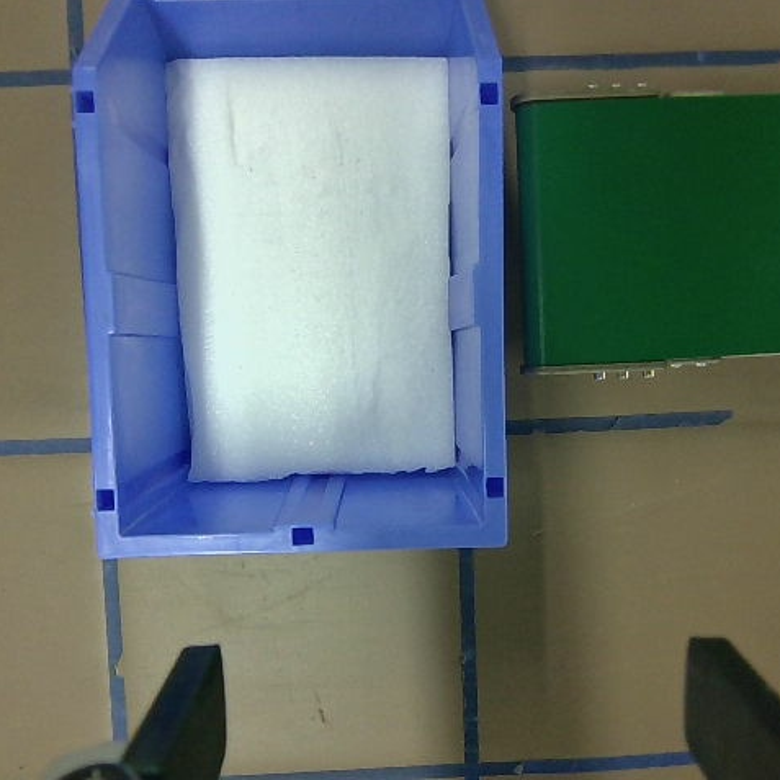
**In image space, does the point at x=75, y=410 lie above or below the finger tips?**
above

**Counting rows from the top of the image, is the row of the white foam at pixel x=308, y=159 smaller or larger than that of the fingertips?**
smaller

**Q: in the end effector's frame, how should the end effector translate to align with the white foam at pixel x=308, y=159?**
left 6.5 cm, up 16.4 cm

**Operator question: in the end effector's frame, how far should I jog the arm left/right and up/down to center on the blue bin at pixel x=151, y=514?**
left 14.3 cm, down 3.7 cm

